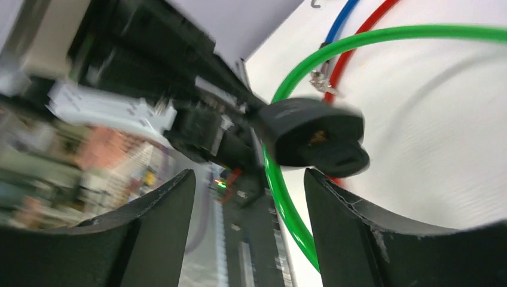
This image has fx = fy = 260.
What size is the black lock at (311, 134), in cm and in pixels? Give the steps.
Actual size ≈ 7.5 cm
Edges: (250, 122), (359, 144)
Size in the image = √((359 - 250)² + (144 - 122)²) = 111 px
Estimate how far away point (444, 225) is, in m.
0.227
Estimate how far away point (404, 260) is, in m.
0.054
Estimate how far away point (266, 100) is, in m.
0.512
